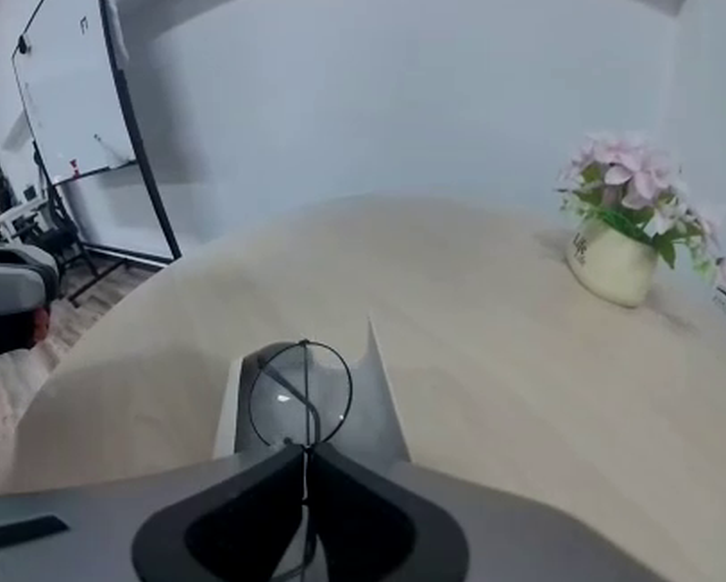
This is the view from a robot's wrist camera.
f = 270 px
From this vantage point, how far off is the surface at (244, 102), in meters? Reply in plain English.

From the lens, the surface at (244, 102) is about 0.829 meters away.

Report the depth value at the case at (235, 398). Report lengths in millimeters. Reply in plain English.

From the viewpoint of this photo, the case at (235, 398) is 151 millimeters away.

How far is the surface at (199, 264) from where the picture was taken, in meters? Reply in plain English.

The surface at (199, 264) is at a depth of 0.308 meters.

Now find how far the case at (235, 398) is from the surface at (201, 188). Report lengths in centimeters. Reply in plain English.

Straight-line distance, the surface at (201, 188) to the case at (235, 398): 130.1 centimeters.

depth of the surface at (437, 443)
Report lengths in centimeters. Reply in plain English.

From the viewpoint of this photo, the surface at (437, 443) is 15.1 centimeters away.

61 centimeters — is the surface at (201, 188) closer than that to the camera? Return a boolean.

False

